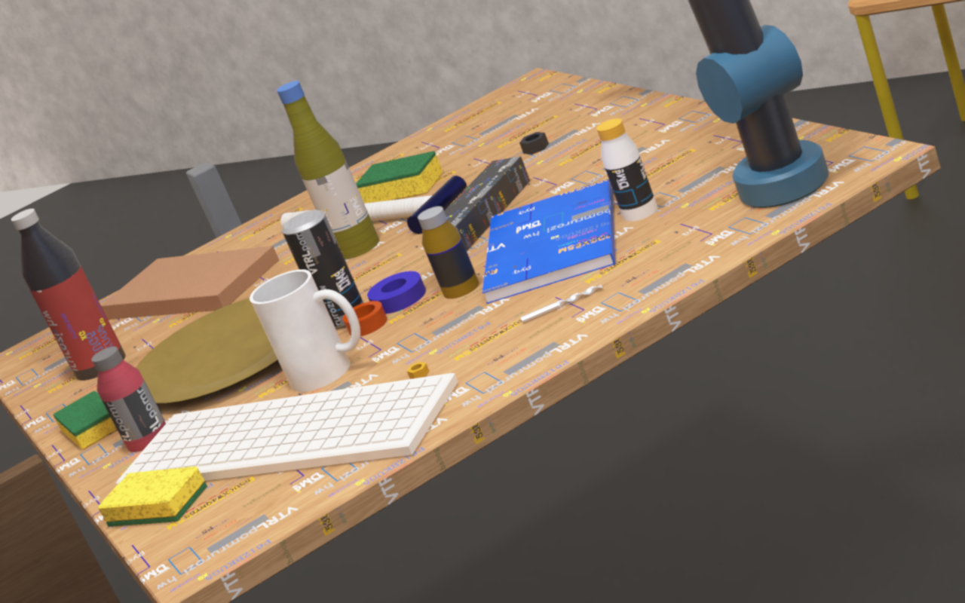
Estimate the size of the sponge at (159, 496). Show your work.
Real size ≈ 10.3 cm
Edge pixels: (102, 502), (202, 492)
Size in the image = √((202 − 102)² + (502 − 492)²) = 100 px
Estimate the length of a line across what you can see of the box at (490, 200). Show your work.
Real size ≈ 5.4 cm
Edge pixels: (471, 183), (502, 211)
Size in the image = √((502 − 471)² + (211 − 183)²) = 42 px
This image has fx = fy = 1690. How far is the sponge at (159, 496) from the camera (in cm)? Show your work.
Distance = focal length × real size / size in the image = 1690 × 10.3 / 100 = 174.1 cm
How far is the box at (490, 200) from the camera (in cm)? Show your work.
Distance = focal length × real size / size in the image = 1690 × 5.4 / 42 = 217.3 cm
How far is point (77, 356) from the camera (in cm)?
209.7
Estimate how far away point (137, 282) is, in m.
2.305
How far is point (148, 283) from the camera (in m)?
2.286
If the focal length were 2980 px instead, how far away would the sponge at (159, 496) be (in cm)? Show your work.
Distance = focal length × real size / size in the image = 2980 × 10.3 / 100 = 306.9 cm
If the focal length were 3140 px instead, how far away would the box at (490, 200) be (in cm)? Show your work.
Distance = focal length × real size / size in the image = 3140 × 5.4 / 42 = 403.7 cm
